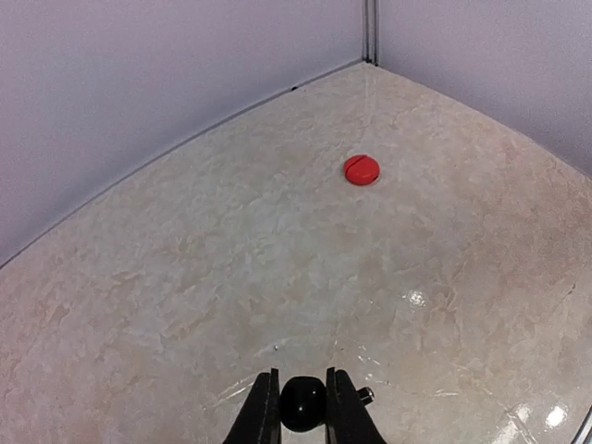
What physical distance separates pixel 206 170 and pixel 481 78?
0.570 metres

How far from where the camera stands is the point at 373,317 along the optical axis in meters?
0.317

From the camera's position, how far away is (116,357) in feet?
1.023

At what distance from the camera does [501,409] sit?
0.759ft

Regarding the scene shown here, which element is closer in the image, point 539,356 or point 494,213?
point 539,356

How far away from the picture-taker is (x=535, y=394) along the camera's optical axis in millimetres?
231

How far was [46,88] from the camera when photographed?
0.371m

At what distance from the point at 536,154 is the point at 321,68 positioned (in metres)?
0.501

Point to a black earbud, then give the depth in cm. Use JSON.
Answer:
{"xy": [302, 403], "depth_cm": 8.5}

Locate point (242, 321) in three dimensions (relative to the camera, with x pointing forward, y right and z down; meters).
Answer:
(0.331, -0.057, 0.104)

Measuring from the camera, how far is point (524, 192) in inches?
15.62

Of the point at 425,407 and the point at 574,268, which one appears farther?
the point at 574,268

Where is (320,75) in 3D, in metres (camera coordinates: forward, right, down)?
(0.712, 0.055, -0.344)

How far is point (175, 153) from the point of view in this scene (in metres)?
0.548

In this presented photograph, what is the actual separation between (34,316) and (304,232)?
1.349 ft

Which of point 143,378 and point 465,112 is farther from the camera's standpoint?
point 465,112

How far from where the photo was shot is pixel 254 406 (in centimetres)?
7.2

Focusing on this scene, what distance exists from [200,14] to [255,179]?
313 millimetres
